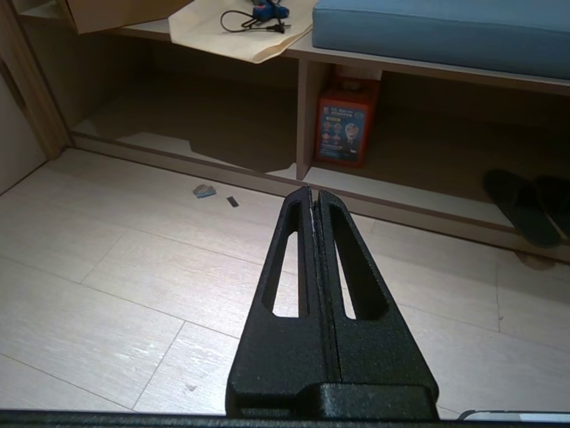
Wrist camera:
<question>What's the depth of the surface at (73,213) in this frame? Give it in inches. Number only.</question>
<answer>42.5</answer>
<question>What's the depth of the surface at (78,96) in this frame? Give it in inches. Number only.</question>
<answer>49.5</answer>
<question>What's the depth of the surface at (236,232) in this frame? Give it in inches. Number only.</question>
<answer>40.5</answer>
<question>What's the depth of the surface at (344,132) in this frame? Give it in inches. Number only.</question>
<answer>41.2</answer>
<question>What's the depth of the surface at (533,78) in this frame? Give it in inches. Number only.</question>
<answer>28.6</answer>
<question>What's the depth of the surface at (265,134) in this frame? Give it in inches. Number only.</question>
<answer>48.3</answer>
